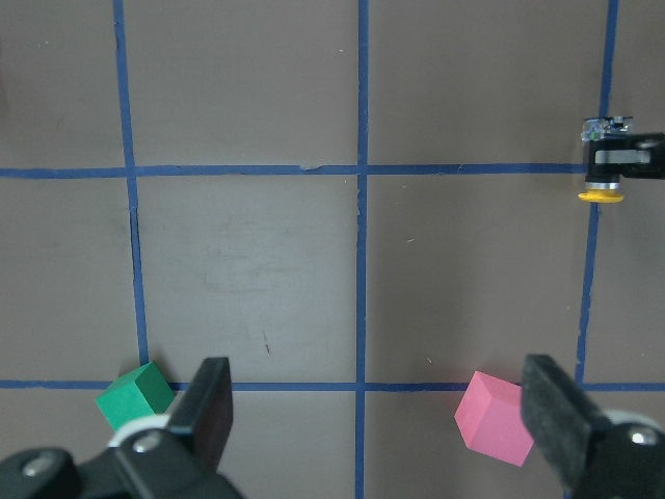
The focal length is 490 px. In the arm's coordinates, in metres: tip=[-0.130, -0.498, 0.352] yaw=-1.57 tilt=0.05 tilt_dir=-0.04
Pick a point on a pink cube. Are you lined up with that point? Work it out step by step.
Pink cube: at (488, 418)
Spot straight below the gripper: (359, 232)
Error right in the image ≈ 0.123 m
Error up in the image ≈ -0.174 m
Image right, in the arm's axes = (cos(yaw), sin(yaw)) = (cos(-1.57), sin(-1.57)) = (0.001, -1.000)
Image up, in the arm's axes = (-sin(yaw), cos(yaw)) = (1.000, 0.001)
Move = error right · image right + error up · image up = 0.123 · (0.001, -1.000) + (-0.174) · (1.000, 0.001) = (-0.174, -0.123) m
New position = tip + move = (-0.130, -0.498) + (-0.174, -0.123) = (-0.304, -0.621) m
Length of the move = √((-0.174)² + (-0.123)²) = 0.213 m
Lined up (within 0.02 m)? 0.213 ≥ 0.02, so no
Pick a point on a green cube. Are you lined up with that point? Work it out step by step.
Green cube: at (139, 394)
Spot straight below the gripper: (359, 232)
Error right in the image ≈ -0.220 m
Error up in the image ≈ -0.152 m
Image right, in the arm's axes = (cos(yaw), sin(yaw)) = (cos(-1.57), sin(-1.57)) = (0.001, -1.000)
Image up, in the arm's axes = (-sin(yaw), cos(yaw)) = (1.000, 0.001)
Move = error right · image right + error up · image up = -0.220 · (0.001, -1.000) + (-0.152) · (1.000, 0.001) = (-0.152, 0.220) m
New position = tip + move = (-0.130, -0.498) + (-0.152, 0.220) = (-0.282, -0.278) m
Length of the move = √((-0.152)² + 0.220²) = 0.267 m
Lined up (within 0.02 m)? 0.267 ≥ 0.02, so no
